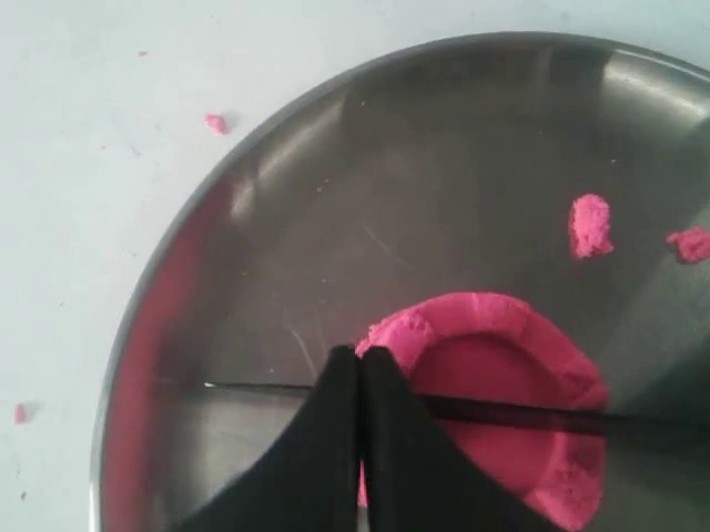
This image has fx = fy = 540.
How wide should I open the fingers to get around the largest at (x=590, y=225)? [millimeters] 14 mm.
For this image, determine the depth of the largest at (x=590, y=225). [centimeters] 19 cm.
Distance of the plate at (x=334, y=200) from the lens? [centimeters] 19 cm.
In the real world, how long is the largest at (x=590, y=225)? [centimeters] 2 cm.
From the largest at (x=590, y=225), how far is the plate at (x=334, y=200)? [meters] 0.09 m.
